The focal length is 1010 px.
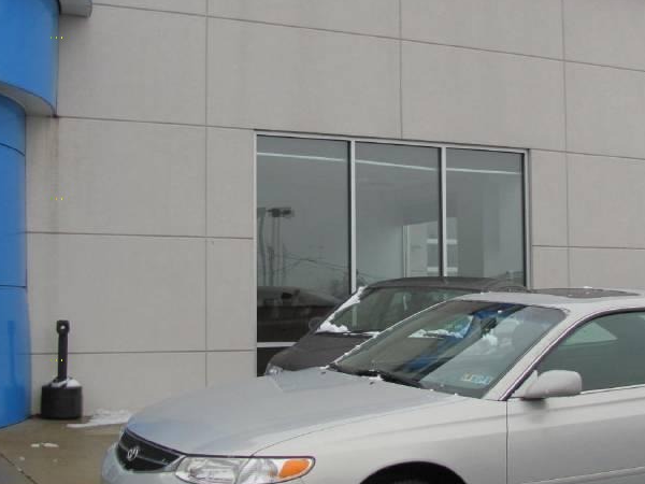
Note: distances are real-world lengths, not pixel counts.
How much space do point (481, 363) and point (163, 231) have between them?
6.55 meters

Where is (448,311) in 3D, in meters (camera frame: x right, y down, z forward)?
(0.76, 0.42, 6.04)

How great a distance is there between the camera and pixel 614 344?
210 inches

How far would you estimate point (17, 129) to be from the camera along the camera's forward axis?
1034 cm

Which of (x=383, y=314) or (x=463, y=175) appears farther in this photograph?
(x=463, y=175)

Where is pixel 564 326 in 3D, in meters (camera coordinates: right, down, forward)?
(1.27, 0.44, 5.20)

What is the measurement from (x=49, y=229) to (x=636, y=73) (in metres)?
8.25

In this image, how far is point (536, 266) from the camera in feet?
43.0

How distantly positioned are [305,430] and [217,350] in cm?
700

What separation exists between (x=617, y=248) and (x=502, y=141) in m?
2.29

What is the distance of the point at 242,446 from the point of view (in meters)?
4.35

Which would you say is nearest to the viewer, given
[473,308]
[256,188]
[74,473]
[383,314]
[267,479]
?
[267,479]

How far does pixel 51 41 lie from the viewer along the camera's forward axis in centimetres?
1037

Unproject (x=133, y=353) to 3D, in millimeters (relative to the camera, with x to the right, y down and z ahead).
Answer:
(-2017, 1193, 10963)

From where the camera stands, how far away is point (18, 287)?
10.2m

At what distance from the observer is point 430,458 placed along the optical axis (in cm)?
449

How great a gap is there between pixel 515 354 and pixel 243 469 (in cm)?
161

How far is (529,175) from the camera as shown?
43.1 ft

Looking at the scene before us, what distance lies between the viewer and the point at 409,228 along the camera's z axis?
41.6 feet

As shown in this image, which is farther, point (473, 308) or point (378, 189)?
point (378, 189)

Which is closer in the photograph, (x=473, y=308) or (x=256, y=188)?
(x=473, y=308)

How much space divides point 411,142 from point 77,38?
4.17 meters

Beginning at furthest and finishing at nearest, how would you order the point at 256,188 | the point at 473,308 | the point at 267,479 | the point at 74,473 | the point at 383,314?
1. the point at 256,188
2. the point at 383,314
3. the point at 74,473
4. the point at 473,308
5. the point at 267,479
